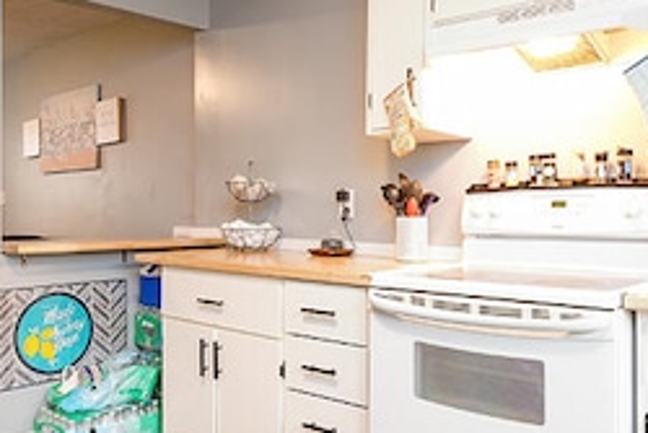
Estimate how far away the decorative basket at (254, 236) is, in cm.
322.3
